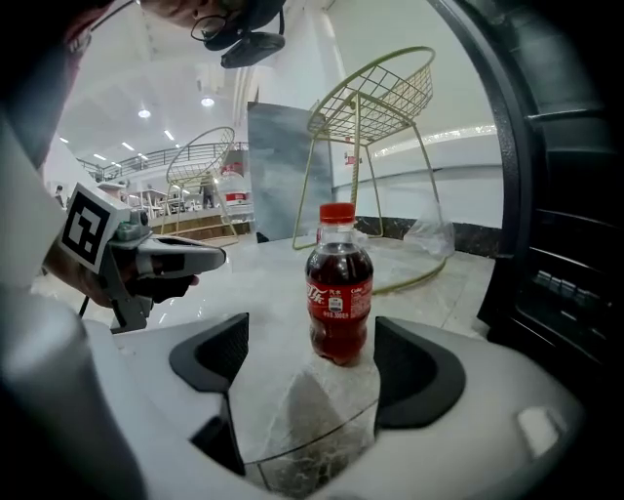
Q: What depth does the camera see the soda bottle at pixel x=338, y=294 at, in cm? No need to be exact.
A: 10 cm, roughly.
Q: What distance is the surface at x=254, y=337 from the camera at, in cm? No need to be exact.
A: It's about 18 cm away.
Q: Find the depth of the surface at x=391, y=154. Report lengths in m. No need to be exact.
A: Its depth is about 0.55 m.
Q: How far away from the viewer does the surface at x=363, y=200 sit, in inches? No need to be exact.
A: Close to 31 in.
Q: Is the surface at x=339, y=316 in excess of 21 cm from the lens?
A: no
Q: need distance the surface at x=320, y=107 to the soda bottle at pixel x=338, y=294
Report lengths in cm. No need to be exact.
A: Straight line: 45 cm.
